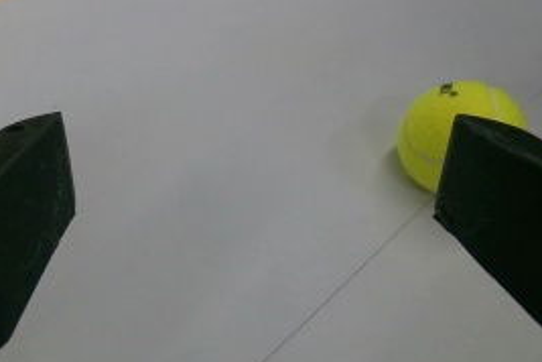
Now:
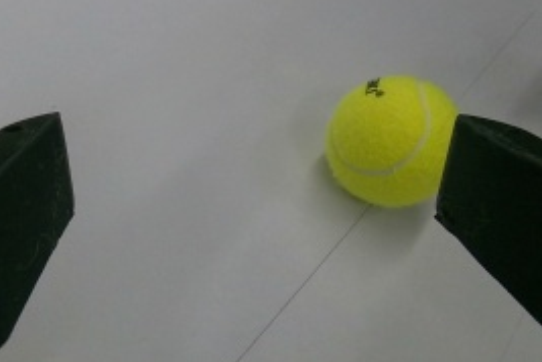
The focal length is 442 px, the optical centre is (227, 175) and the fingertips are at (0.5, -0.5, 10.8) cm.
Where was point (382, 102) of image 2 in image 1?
[456, 101]
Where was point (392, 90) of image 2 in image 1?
[465, 92]
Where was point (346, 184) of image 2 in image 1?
[414, 173]
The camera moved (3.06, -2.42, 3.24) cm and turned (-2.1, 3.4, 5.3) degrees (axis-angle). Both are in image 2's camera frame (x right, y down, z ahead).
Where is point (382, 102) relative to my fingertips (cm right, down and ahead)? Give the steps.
In image 1: (456, 101)
Lens distortion: small
Without the rotation = (456, 101) rotated by (2.1, -3.4, -5.3) degrees = (417, 67)
Disparity in x = 417 − 382 = 35 px
Pixels from centre = 417 − 227 = 190 px
Depth = (focal length × move right − pixels from centre × move ahead) / disparity = (442 × 3.06 − 190 × 3.24) / 35 = (1352.52 − 615.6) / 35 = 736.92 / 35 = 21.1 cm
Right of the camera = (x − centre x) × depth / focal length = (382 − 227) × 21.1 / 442 = 7.4 cm
Down from the camera = (y − centre y) × depth / focal length = (102 − 175) × 21.1 / 442 = -3.5 cm
From the fingertips = (right, down, depth) − fingertips = (7.4, -3.5, 21.1) − (0.5, -0.5, 10.8) = (6.9, -3.0, 10.3) cm
Would closing now pinch that exact spot? no
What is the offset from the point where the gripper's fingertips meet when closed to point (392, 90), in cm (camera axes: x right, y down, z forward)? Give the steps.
In image 1: (465, 92)
Lens distortion: small
Without the rotation = (465, 92) rotated by (2.1, -3.4, -5.3) degrees = (425, 58)
Disparity in x = 425 − 392 = 33 px
Pixels from centre = 425 − 227 = 198 px
Depth = (focal length × move right − pixels from centre × move ahead) / disparity = (442 × 3.06 − 198 × 3.24) / 33 = (1352.52 − 641.52) / 33 = 711 / 33 = 21.5 cm
Right of the camera = (x − centre x) × depth / focal length = (392 − 227) × 21.5 / 442 = 8.0 cm
Down from the camera = (y − centre y) × depth / focal length = (90 − 175) × 21.5 / 442 = -4.1 cm
From the fingertips = (right, down, depth) − fingertips = (8.0, -4.1, 21.5) − (0.5, -0.5, 10.8) = (7.5, -3.6, 10.7) cm
Would closing now pinch that exact spot? no
